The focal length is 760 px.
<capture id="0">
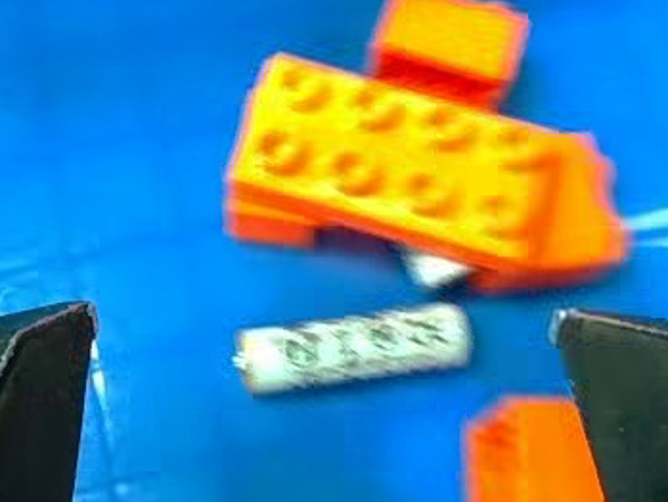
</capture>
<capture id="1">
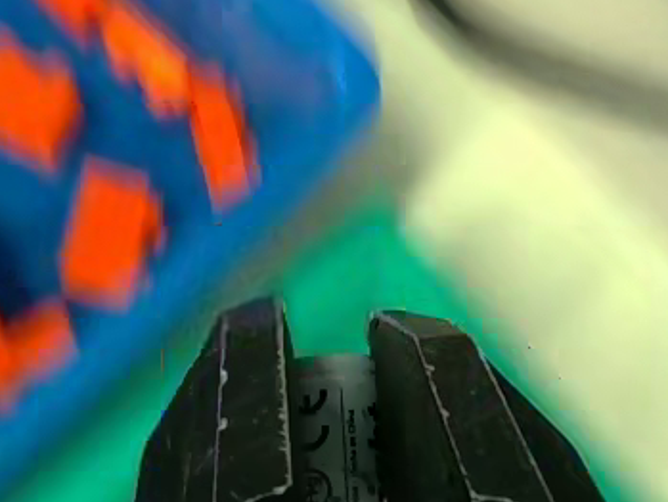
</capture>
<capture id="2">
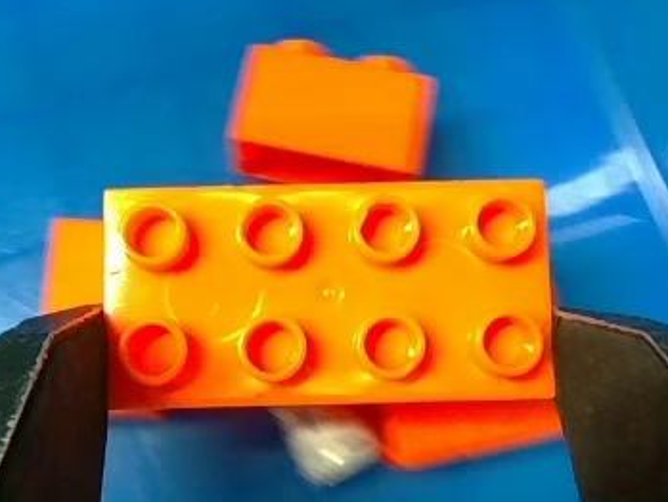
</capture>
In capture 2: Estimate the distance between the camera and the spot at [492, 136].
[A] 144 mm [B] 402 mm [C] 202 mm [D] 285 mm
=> A
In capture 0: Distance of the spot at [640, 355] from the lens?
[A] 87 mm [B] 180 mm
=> A
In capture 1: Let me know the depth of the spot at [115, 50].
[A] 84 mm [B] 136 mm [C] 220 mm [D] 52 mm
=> C
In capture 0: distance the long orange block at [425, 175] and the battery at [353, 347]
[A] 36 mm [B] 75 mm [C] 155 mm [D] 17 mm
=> A
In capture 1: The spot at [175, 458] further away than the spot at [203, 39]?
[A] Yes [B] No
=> B
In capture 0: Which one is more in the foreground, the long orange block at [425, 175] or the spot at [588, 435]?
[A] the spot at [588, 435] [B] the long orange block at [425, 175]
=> A
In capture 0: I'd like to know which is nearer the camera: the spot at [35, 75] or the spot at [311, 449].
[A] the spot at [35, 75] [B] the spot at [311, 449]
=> B
